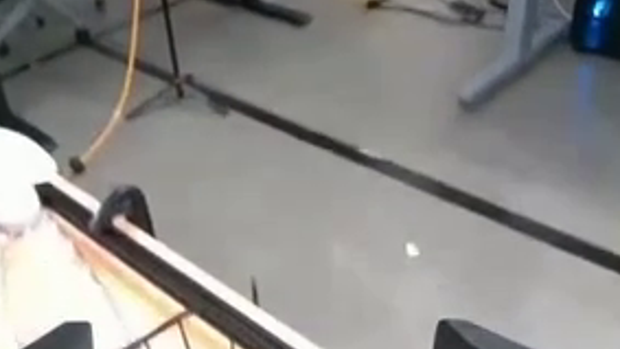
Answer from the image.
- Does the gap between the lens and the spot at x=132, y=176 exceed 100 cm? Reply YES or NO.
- YES
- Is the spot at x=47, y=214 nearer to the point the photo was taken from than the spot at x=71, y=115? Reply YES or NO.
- YES
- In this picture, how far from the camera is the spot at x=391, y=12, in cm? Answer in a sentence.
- The distance from the camera to the spot at x=391, y=12 is 359 cm.
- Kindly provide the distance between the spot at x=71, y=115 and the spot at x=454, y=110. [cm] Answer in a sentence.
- A string stretched from the spot at x=71, y=115 to the spot at x=454, y=110 would measure 153 cm.
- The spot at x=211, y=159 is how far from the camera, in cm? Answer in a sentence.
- The camera sees the spot at x=211, y=159 at a depth of 259 cm.
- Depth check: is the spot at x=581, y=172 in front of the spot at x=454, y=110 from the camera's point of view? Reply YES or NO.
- YES
